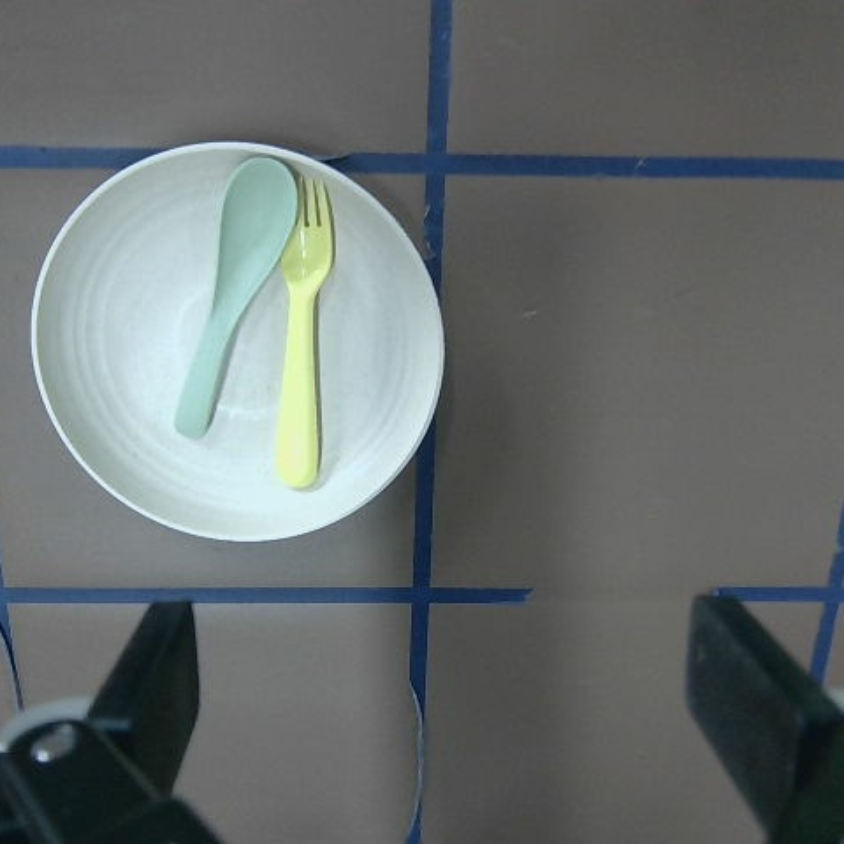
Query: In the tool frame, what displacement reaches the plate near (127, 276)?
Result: left 14.4 cm / up 5.6 cm / forward 26.4 cm
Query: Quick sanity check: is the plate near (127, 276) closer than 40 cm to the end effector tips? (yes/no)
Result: yes
